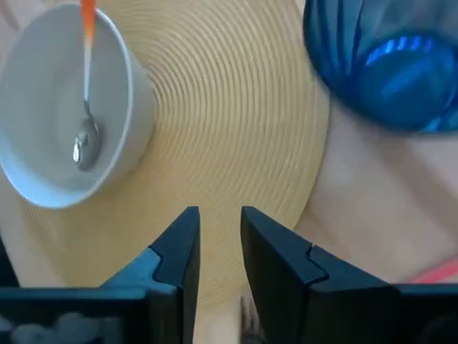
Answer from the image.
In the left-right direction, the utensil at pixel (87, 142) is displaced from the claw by 0.12 m left.
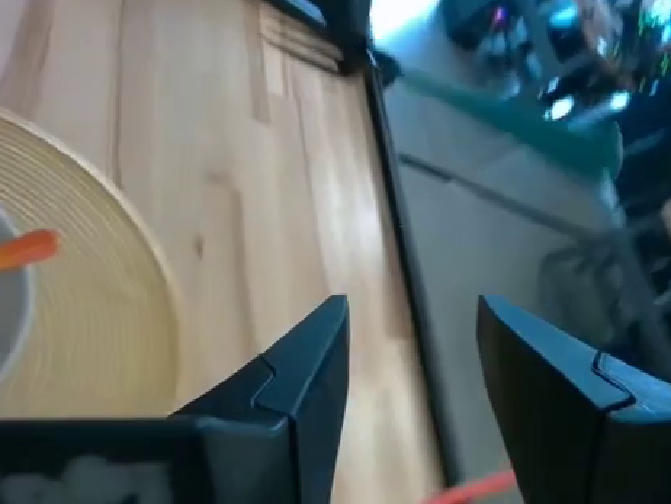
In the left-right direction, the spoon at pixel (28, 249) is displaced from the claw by 0.20 m left.
